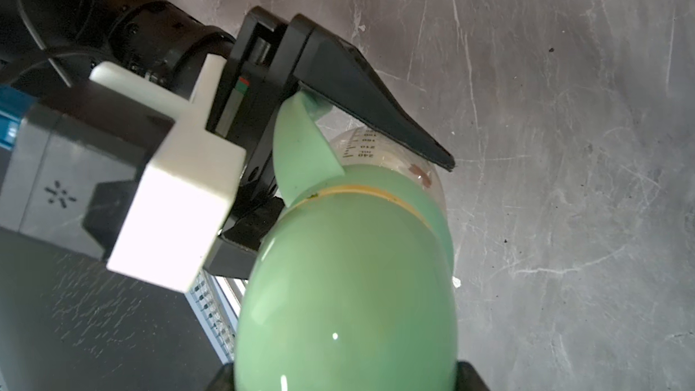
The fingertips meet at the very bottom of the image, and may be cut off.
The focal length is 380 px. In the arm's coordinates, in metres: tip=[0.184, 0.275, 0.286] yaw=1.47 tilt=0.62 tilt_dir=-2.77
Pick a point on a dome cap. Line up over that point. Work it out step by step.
Dome cap: pixel (346, 306)
Going straight down, the gripper lands at: (351, 385)
Error right in the picture ≈ 0.006 m
Error up in the picture ≈ 0.024 m
Picture right, in the arm's axes = (cos(yaw), sin(yaw)) = (cos(1.47), sin(1.47)) = (0.101, 0.995)
Picture up, in the arm's axes = (-sin(yaw), cos(yaw)) = (-0.995, 0.101)
Move = error right * picture right + error up * picture up = 0.006 * (0.101, 0.995) + 0.024 * (-0.995, 0.101) = (-0.023, 0.008) m
Target = tip + move = (0.184, 0.275) + (-0.023, 0.008) = (0.161, 0.283) m
Length of the move = sqrt((-0.023)^2 + 0.008^2) = 0.024 m
Already lined up (within 0.02 m)? 0.024 >= 0.02, so no
